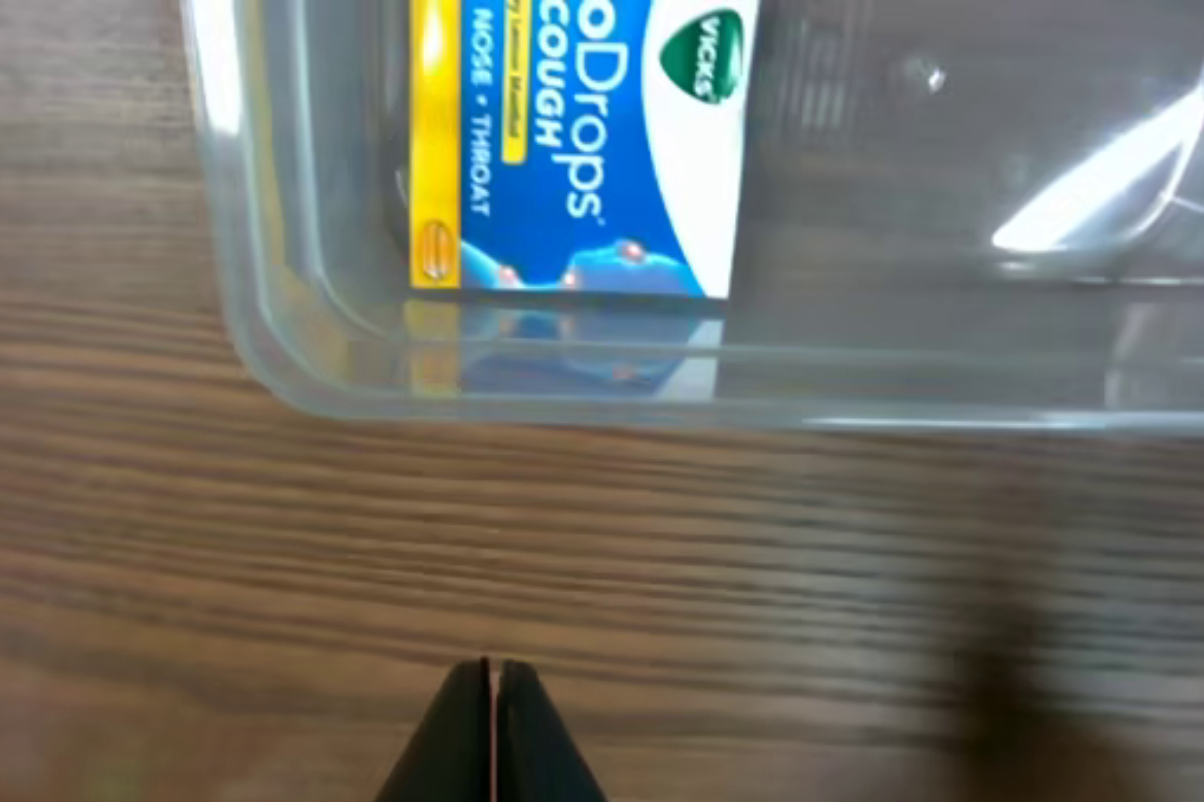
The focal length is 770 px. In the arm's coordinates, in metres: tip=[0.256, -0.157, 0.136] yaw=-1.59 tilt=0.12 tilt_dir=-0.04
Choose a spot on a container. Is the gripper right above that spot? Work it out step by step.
Container: pixel (997, 228)
Spot straight below the gripper: (499, 377)
Offset right in the picture: about 0.144 m
Offset up in the picture: about 0.046 m
Picture right, in the arm's axes = (cos(yaw), sin(yaw)) = (cos(-1.59), sin(-1.59)) = (-0.019, -1.000)
Picture up, in the arm's axes = (-sin(yaw), cos(yaw)) = (1.000, -0.019)
Move = offset right * picture right + offset up * picture up = 0.144 * (-0.019, -1.000) + 0.046 * (1.000, -0.019) = (0.043, -0.145) m
New position = tip + move = (0.256, -0.157) + (0.043, -0.145) = (0.299, -0.302) m
Length of the move = sqrt(0.043^2 + (-0.145)^2) = 0.151 m
Lined up (within 0.02 m)? 0.151 >= 0.02, so no
